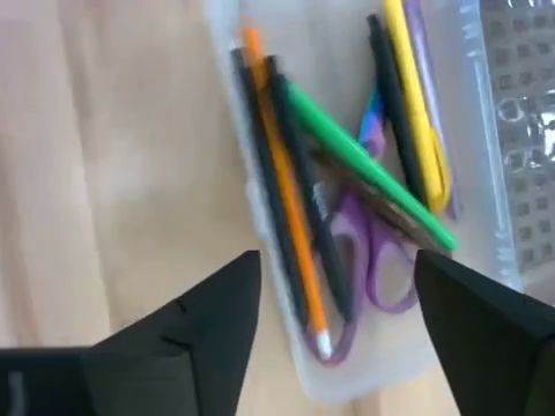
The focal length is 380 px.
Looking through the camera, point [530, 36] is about 23.2 cm away.
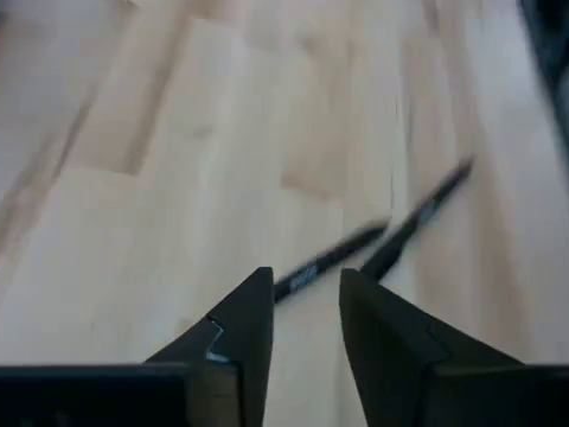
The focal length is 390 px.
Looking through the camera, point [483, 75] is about 37.2 cm away.
